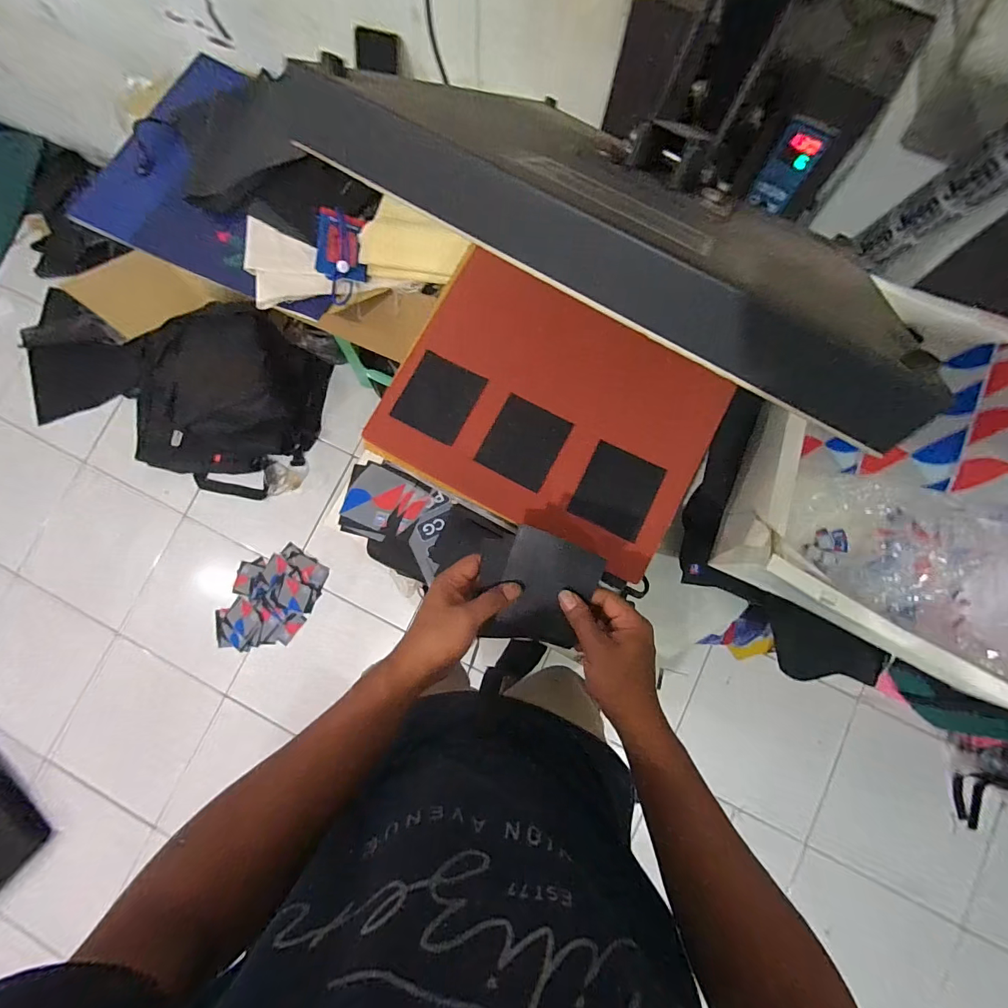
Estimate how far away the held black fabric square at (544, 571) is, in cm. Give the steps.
Opposite edges: (538, 528), (505, 624)
Physical size ≈ 9.8 cm
Apparent size = √((538 − 505)² + (624 − 528)²) = 102 px
Focal length ≈ 430 px
Distance from the camera = focal length × physical size ÷ apparent size = 430 × 9.8 ÷ 102 = 41.3 cm
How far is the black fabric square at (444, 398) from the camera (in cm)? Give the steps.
Opposite edges: (455, 363), (418, 432)
Physical size ≈ 9.9 cm
Apparent size = √((455 − 418)² + (432 − 363)²) = 78 px
Distance from the camera = focal length × physical size ÷ apparent size = 430 × 9.9 ÷ 78 = 54.6 cm
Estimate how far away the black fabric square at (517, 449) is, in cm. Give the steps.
Opposite edges: (542, 408), (504, 478)
Physical size ≈ 10.0 cm
Apparent size = √((542 − 504)² + (478 − 408)²) = 80 px
Distance from the camera = focal length × physical size ÷ apparent size = 430 × 10.0 ÷ 80 = 53.8 cm
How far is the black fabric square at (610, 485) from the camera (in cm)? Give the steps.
Opposite edges: (633, 454), (598, 527)
Physical size ≈ 9.9 cm
Apparent size = √((633 − 598)² + (527 − 454)²) = 81 px
Distance from the camera = focal length × physical size ÷ apparent size = 430 × 9.9 ÷ 81 = 52.6 cm
